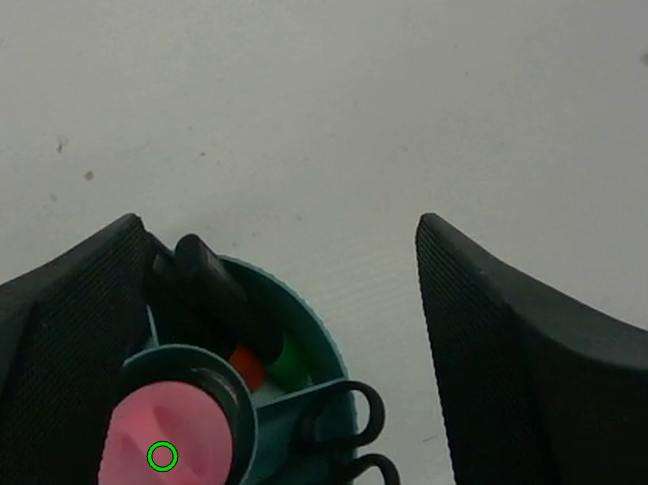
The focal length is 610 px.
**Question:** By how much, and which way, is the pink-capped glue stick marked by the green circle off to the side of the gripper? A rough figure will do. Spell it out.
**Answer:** Three centimetres to the left

